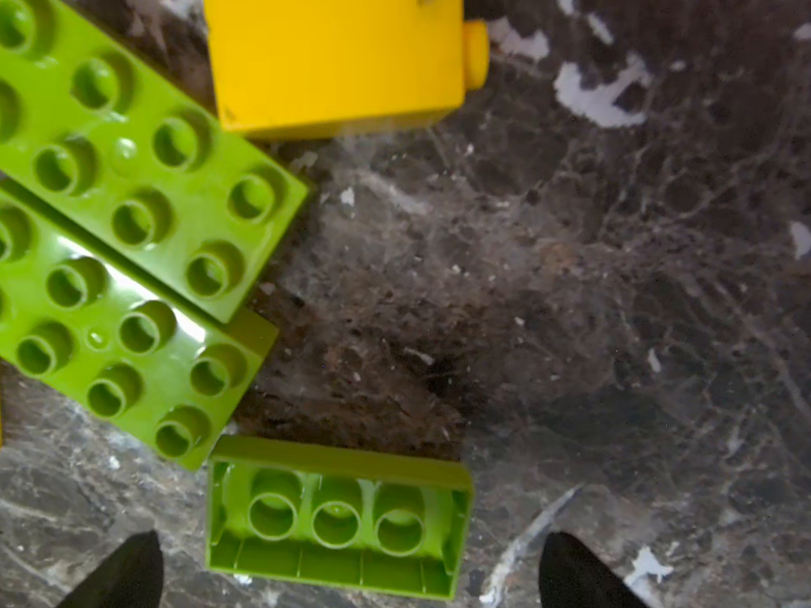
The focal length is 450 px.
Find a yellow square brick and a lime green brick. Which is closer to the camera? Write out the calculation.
Yellow square brick: pixel (346, 47), depth: about 6.8 cm
Lime green brick: pixel (45, 298), depth: about 8.8 cm
Depths: 6.8 < 8.8
Closer: yellow square brick
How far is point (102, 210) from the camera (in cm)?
8.6
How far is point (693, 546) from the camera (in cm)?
12.3
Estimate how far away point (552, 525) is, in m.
0.123
